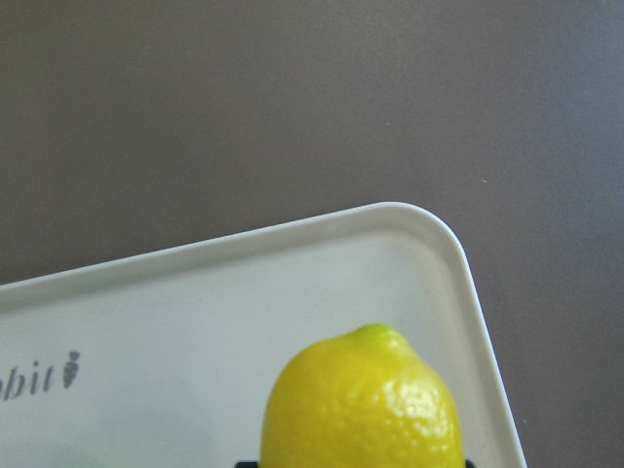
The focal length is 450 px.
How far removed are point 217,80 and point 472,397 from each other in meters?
0.206

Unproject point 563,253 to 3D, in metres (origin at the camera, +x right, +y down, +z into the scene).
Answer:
(0.121, 0.010, 0.218)

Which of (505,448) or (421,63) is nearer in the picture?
(505,448)

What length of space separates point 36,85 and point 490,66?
25.2cm

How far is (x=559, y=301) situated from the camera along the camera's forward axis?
213 millimetres

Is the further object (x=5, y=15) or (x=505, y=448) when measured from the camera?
(x=5, y=15)

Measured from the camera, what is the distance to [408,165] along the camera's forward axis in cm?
23.2

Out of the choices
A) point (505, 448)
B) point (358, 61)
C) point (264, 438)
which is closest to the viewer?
point (264, 438)

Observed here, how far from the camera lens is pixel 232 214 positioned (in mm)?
231

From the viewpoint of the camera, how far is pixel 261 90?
245 mm

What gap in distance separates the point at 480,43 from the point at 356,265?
13.9 cm

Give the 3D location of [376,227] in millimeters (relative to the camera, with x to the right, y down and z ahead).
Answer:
(31, -2, 220)

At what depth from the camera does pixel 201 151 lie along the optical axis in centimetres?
24.0

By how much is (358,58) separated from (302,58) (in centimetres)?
3.0

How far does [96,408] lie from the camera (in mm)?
214

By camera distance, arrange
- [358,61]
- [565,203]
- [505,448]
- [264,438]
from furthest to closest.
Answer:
[358,61]
[565,203]
[505,448]
[264,438]

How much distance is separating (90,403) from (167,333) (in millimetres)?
48

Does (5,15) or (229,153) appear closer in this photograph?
(229,153)

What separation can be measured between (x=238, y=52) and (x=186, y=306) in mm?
141

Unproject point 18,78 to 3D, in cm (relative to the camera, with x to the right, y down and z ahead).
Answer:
(-16.8, -8.8, 25.6)

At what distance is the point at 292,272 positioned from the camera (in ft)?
0.727

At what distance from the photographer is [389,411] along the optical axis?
0.114 m

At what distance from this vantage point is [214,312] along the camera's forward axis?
8.65 inches
